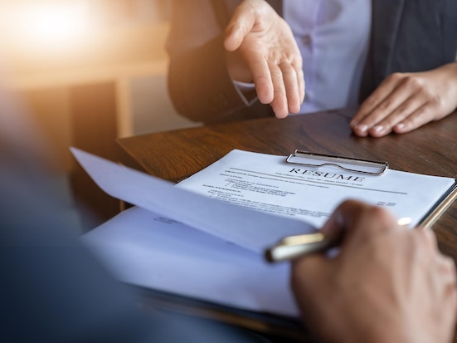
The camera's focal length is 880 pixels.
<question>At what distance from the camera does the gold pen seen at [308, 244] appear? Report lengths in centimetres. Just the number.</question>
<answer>64.9</answer>
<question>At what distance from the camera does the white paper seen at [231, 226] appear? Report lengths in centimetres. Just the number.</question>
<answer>70.5</answer>
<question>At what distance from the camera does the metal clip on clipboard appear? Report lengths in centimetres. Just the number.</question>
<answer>93.5</answer>
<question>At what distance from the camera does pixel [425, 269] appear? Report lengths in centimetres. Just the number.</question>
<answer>64.2</answer>
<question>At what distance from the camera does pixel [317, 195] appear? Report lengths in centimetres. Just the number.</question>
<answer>84.1</answer>
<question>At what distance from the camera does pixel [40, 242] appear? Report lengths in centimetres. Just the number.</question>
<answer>60.4</answer>
